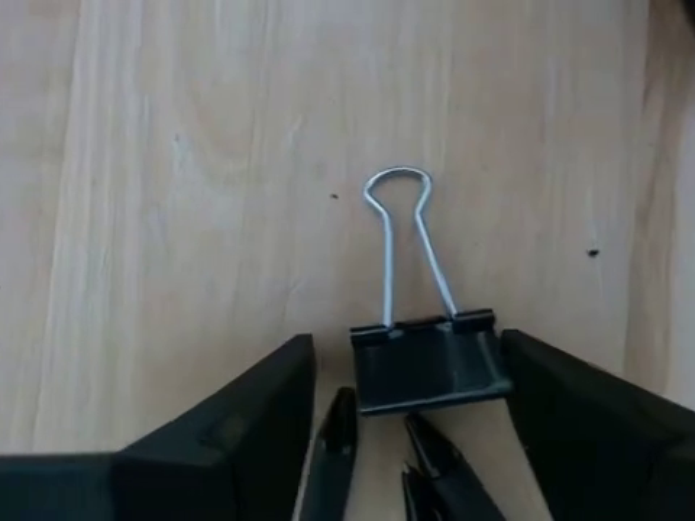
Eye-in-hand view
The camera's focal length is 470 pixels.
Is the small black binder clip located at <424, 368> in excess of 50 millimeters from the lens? yes
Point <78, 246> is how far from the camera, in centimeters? 11.6 centimeters
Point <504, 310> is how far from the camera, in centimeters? 11.0 centimeters
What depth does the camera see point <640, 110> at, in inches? 4.4 inches
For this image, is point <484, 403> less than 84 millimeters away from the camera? no
